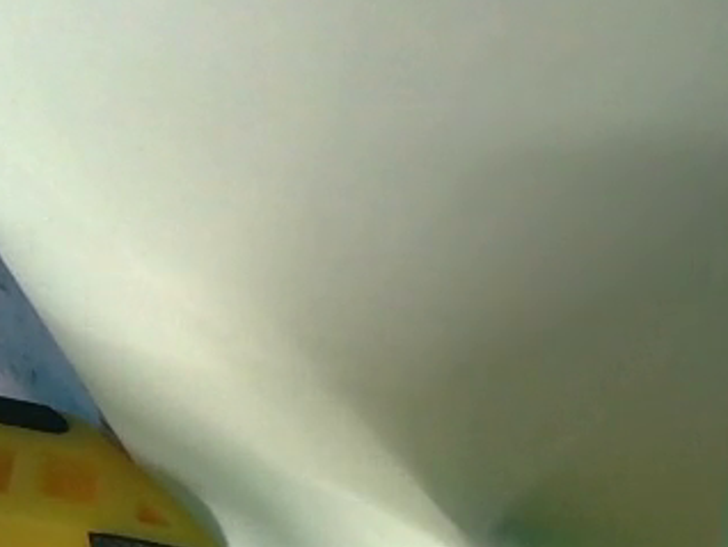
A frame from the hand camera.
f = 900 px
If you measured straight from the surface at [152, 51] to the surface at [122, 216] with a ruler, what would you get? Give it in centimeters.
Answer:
about 2 centimetres
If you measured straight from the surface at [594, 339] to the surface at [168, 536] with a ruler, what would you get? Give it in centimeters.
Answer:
about 10 centimetres
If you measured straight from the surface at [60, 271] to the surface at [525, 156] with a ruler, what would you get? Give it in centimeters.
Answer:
about 7 centimetres
